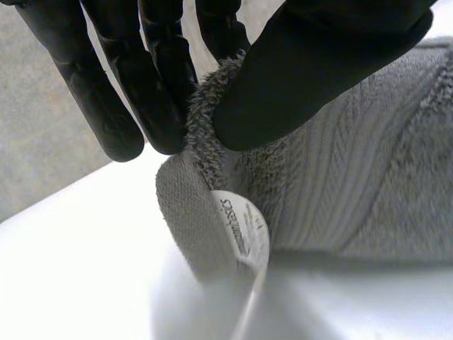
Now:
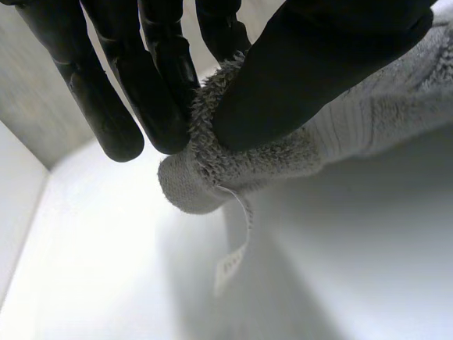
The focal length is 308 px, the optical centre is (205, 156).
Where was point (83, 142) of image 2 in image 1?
[29, 204]
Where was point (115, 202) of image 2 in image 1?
[38, 280]
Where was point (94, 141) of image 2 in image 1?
[41, 202]
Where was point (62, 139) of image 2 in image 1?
[2, 200]
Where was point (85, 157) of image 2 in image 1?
[25, 221]
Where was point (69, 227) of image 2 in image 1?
out of view
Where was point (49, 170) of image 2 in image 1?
out of view
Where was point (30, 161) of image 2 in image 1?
out of view
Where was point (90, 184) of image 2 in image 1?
[18, 255]
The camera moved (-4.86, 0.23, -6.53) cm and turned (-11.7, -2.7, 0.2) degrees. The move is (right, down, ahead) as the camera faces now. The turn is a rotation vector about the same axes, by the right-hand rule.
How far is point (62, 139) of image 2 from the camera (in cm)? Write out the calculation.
In image 1: (2, 200)
Lens distortion: small
Corrected for the turn = (2, 200) rotated by (11.7, 2.7, -0.2) degrees = (24, 137)
Parallax in x = 24 - 62 = -38 px
Pixels from centre = 24 - 205 = -181 px
Depth = (focal length · move right - pixels from centre · move ahead) / parallax = (308 · (-4.86) - (-181) · (-6.53)) / (-38) = (-1496.88 - 1181.93) / (-38) = -2678.81 / (-38) = 70.5 cm
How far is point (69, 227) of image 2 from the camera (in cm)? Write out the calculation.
In image 1: out of view, so can't triangulate
Depth by eye ≈ 47.4 cm
